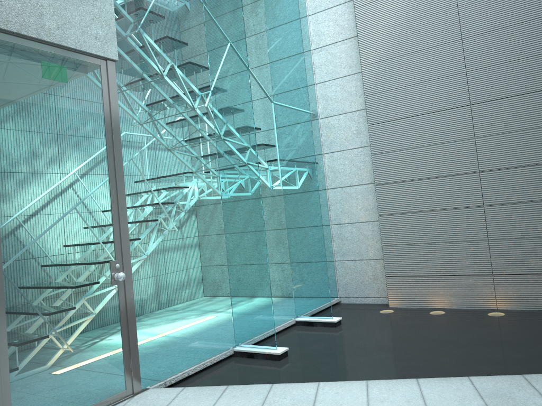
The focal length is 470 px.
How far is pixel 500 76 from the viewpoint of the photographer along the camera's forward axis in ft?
13.6

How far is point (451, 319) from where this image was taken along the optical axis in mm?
4006

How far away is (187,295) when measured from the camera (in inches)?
128

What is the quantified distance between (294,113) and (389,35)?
1.31 meters

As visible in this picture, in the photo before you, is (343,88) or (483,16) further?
(343,88)

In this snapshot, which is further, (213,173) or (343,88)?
(343,88)

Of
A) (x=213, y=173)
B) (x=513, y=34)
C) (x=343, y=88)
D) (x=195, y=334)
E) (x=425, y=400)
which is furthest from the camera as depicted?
(x=343, y=88)

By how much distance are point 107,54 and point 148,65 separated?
365 mm

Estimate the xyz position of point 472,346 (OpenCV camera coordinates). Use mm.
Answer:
(1390, 1101, 3229)

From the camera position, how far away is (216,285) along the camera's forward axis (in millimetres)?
3527

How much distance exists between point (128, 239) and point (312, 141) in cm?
204

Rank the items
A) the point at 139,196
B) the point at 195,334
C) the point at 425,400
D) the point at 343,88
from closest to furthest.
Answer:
1. the point at 425,400
2. the point at 139,196
3. the point at 195,334
4. the point at 343,88

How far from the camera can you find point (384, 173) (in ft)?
15.5

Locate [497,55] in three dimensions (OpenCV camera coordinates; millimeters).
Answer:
(2014, -1167, 4176)

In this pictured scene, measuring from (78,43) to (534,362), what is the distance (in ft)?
10.8

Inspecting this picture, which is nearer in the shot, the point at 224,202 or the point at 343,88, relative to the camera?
the point at 224,202

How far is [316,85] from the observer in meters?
5.36

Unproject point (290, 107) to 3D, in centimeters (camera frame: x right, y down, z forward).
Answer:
(19, -75, 444)

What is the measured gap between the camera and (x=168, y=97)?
3.34m

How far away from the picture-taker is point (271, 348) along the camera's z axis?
3.44m

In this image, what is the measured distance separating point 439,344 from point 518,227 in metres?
1.44

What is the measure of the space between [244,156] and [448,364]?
6.52 feet

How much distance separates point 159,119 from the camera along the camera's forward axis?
10.6ft
